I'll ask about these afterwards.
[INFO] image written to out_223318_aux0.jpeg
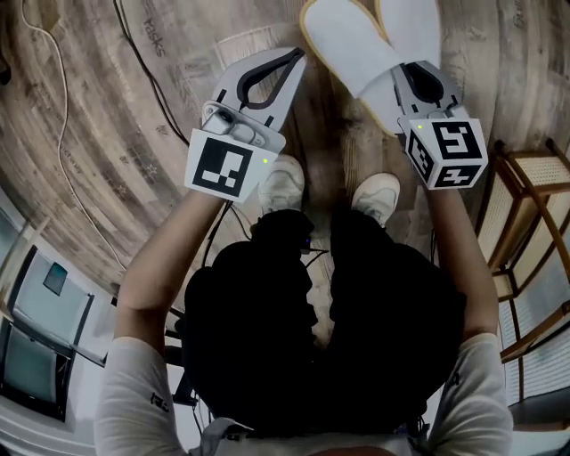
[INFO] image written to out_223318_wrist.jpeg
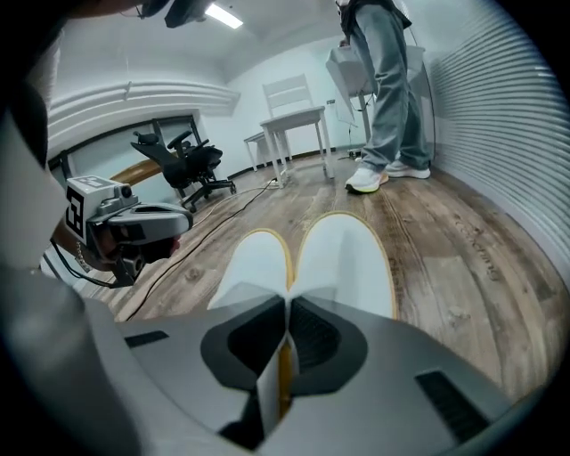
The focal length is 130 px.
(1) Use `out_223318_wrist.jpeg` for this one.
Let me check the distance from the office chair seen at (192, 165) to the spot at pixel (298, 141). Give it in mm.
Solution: Roughly 2376 millimetres
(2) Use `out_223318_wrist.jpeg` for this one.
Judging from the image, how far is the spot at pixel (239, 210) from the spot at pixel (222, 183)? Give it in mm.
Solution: Roughly 762 millimetres
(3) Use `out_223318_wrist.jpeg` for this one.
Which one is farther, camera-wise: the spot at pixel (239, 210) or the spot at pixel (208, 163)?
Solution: The spot at pixel (208, 163)
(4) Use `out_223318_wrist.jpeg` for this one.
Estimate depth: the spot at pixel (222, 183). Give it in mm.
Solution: Roughly 1232 millimetres
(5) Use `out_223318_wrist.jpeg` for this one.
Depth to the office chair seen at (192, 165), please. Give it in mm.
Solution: Roughly 966 millimetres
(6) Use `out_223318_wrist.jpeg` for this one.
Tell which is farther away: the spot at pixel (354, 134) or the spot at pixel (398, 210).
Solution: The spot at pixel (354, 134)
